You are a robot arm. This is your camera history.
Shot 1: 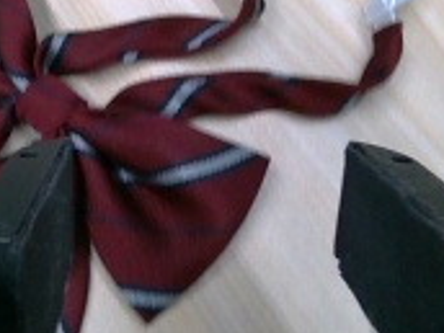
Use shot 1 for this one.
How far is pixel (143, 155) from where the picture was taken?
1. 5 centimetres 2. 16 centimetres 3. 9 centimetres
2

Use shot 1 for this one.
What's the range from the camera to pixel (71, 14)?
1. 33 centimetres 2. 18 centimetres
2

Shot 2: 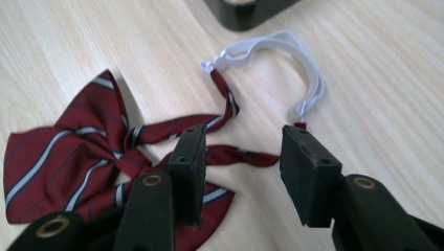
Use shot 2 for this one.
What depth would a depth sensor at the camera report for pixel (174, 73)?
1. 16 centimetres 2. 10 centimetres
1

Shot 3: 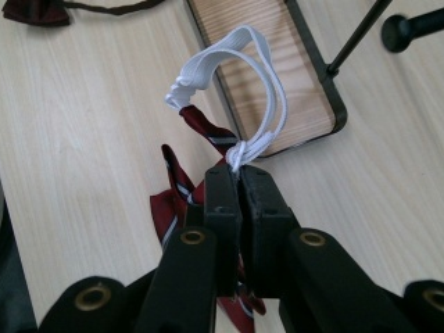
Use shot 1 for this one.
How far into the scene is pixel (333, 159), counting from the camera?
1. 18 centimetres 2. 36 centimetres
1

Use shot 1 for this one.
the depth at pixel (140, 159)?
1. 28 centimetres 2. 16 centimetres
2

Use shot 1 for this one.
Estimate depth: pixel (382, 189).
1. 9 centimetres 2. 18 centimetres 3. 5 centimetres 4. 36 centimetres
1

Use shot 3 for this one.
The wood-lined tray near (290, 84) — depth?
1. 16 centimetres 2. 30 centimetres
2

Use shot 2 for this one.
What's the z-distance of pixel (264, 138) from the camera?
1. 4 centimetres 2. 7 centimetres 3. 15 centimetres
3

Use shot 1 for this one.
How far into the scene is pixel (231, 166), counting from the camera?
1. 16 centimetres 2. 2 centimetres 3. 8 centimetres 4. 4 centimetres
1

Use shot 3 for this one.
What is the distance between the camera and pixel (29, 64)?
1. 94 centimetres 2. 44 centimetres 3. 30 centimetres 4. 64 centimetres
3

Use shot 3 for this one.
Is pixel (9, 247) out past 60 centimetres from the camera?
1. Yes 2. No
2

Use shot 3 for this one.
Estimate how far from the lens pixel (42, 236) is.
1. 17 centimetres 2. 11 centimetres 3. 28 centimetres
3

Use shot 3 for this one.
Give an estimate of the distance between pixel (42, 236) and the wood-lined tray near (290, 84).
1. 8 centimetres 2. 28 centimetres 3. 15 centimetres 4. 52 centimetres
2

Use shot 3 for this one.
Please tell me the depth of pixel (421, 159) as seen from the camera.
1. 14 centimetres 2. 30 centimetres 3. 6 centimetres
2

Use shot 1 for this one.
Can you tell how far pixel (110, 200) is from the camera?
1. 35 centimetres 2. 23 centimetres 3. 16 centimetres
3

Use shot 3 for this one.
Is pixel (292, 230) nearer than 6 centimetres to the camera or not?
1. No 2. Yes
1

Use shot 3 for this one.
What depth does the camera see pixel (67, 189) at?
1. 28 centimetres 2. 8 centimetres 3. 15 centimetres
1

